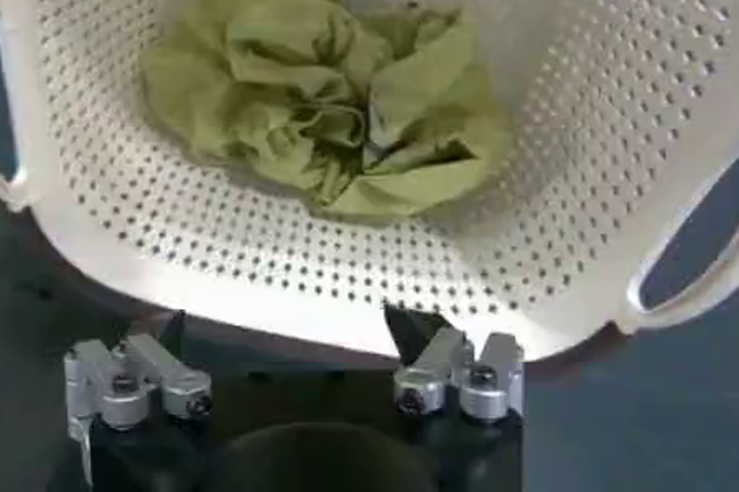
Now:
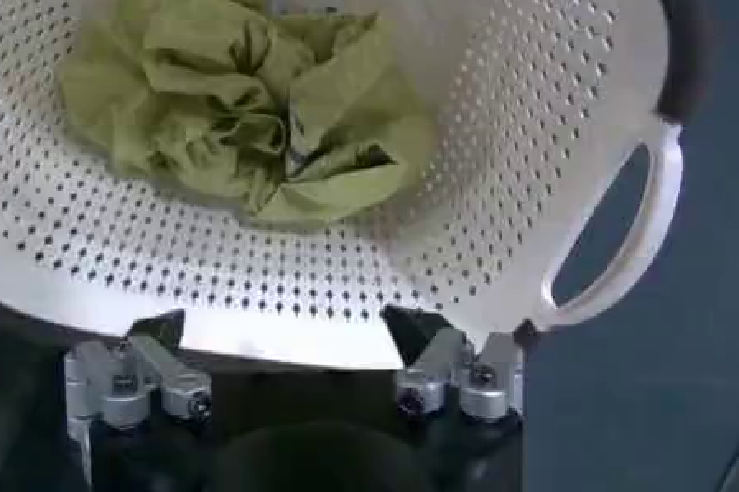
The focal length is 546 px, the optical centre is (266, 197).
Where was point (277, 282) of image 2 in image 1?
[348, 272]
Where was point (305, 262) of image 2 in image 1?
[375, 254]
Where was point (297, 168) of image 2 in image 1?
[374, 161]
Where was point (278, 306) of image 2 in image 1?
[351, 296]
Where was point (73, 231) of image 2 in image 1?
[153, 213]
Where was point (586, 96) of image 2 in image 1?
[688, 95]
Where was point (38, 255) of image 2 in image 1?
[122, 234]
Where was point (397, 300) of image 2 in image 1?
[468, 296]
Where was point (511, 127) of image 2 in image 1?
[597, 126]
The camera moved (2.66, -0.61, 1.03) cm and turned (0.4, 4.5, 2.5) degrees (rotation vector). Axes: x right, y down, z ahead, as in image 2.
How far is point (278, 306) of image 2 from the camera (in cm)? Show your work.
Same point in image 1: (351, 296)
Lens distortion: small
Corrected for the turn = (351, 296) rotated by (-0.4, -4.5, -2.5) degrees = (312, 296)
Disparity in x = 312 - 278 = 34 px
Pixels from centre = 312 - 266 = 46 px
Depth = (focal length * move right - pixels from centre * move ahead) / disparity = (546 * 2.66 - 46 * 1.03) / 34 = (1452.36 - 47.38) / 34 = 1404.98 / 34 = 41.3 cm
